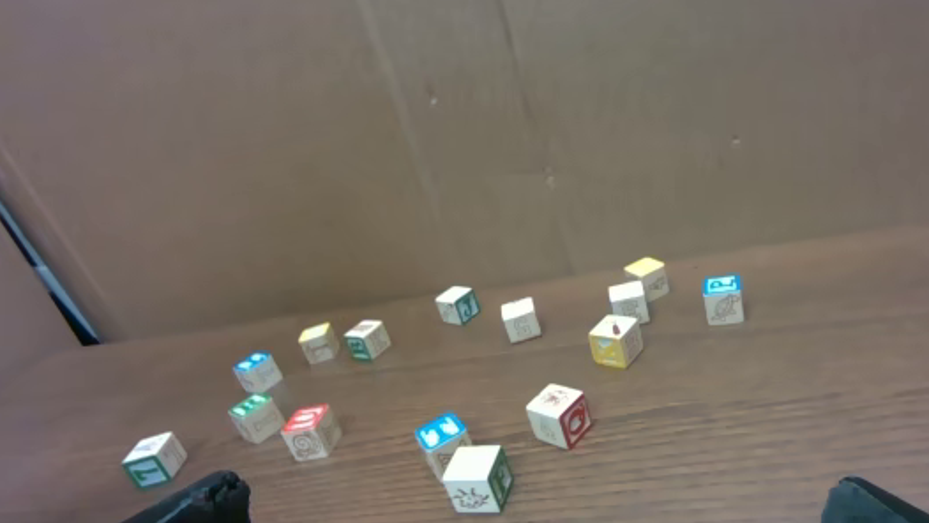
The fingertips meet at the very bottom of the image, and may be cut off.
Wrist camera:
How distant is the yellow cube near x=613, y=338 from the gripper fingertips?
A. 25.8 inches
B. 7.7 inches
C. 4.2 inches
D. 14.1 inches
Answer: D
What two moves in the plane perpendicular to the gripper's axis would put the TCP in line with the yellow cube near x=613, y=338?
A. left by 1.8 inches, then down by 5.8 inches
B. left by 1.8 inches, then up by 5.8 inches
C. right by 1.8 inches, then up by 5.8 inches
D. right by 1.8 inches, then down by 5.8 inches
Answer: D
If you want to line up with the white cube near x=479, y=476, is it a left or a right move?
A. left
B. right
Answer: A
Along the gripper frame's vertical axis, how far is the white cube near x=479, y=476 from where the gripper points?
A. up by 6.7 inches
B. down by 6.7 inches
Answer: B
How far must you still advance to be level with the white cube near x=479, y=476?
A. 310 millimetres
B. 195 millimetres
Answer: B
